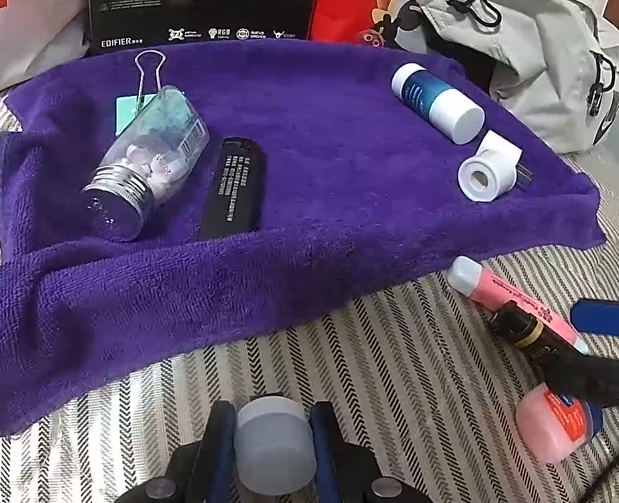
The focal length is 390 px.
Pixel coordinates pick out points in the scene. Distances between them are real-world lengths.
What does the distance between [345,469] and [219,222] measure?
109mm

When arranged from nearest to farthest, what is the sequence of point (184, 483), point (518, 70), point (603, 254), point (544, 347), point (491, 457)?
1. point (184, 483)
2. point (491, 457)
3. point (544, 347)
4. point (603, 254)
5. point (518, 70)

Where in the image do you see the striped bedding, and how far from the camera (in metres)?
[342,381], 0.136 metres

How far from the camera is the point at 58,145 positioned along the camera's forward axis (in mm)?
154

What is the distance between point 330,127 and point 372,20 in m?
0.178

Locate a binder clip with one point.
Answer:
[143,80]

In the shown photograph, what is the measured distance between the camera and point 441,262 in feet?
0.579

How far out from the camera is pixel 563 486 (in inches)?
4.64

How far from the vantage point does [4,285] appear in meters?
0.088

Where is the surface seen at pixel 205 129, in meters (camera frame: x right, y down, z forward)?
(-0.053, -0.066, 0.199)

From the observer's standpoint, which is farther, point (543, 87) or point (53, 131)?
point (543, 87)

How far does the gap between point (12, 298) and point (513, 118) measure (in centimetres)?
33.9

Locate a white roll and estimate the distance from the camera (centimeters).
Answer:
[489, 173], 21.3 centimeters

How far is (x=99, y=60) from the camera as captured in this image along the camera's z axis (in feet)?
0.719

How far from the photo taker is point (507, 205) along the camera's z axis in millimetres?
174

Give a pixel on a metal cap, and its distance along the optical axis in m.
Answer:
(118, 201), 0.138 m

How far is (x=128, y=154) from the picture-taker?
149 mm

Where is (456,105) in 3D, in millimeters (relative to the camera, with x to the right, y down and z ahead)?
(108, -109, 260)

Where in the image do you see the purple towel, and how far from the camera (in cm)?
(278,266), 12.8 cm

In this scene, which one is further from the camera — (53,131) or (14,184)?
(53,131)

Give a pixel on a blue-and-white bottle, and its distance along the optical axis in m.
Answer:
(438, 103), 0.269 m

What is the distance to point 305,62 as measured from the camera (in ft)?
0.949

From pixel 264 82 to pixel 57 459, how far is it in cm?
27.3
